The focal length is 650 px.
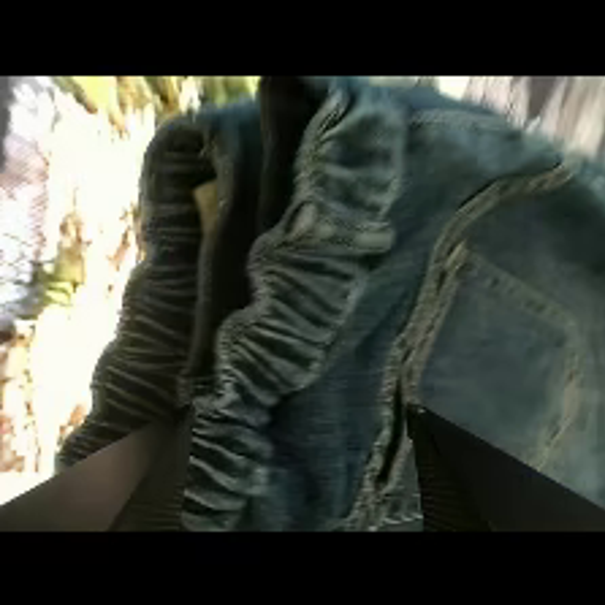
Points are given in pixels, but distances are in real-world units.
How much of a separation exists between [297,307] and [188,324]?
0.116 ft

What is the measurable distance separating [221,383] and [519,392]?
0.739ft

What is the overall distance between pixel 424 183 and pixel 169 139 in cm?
8.8

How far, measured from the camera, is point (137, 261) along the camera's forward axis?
0.691ft

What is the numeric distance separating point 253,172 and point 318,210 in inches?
1.01

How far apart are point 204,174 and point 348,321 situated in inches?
2.66

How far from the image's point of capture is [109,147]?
201 millimetres

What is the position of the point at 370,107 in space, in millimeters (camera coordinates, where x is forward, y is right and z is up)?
(200, 21, 60)

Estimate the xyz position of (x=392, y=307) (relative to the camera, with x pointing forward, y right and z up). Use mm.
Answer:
(241, 33, -2)

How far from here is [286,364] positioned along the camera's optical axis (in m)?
0.207

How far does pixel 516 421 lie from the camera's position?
363mm

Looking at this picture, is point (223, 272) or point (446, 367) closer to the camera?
point (223, 272)

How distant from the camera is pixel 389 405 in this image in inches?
10.27

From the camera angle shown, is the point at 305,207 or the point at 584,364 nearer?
the point at 305,207

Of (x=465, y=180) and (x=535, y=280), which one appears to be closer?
(x=465, y=180)

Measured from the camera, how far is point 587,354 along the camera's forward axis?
15.52 inches

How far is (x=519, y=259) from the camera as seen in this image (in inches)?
12.78

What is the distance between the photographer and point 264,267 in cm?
19.4

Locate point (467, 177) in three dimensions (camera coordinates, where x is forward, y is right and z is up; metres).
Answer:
(0.242, 0.061, 0.046)

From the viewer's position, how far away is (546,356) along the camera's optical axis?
36.5 cm

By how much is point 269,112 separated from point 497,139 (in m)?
0.091
